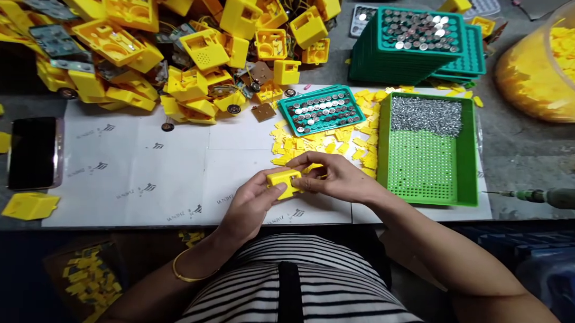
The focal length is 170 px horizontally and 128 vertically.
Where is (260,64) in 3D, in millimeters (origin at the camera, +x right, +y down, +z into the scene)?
(-42, -201, 266)

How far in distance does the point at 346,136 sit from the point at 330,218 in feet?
0.633

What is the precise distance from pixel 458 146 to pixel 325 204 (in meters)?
0.275

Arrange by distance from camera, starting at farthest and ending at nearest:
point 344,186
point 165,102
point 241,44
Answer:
1. point 165,102
2. point 241,44
3. point 344,186

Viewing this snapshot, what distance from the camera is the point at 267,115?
30.3 cm

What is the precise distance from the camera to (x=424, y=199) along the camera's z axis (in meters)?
0.296

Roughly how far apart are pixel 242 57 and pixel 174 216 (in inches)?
13.48

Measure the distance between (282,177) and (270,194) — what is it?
3.5 cm

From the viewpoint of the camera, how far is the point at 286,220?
0.288 meters

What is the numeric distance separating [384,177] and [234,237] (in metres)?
0.244

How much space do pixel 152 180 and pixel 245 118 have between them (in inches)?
8.51

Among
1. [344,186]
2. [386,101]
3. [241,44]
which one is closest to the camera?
[344,186]

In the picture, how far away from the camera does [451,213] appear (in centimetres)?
31.1

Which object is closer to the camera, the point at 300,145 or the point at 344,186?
the point at 344,186

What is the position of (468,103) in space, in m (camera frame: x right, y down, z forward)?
(0.313, -0.133, 0.298)

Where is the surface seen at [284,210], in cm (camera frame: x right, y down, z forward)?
(-0.5, 11.1, 29.1)

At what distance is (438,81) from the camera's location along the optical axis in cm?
33.8

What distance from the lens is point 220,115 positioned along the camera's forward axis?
311mm

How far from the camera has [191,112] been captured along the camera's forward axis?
290 millimetres

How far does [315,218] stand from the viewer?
0.958 ft

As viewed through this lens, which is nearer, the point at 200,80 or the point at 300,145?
the point at 200,80

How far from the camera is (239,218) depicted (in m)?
0.189

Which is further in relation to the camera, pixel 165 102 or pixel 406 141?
pixel 406 141
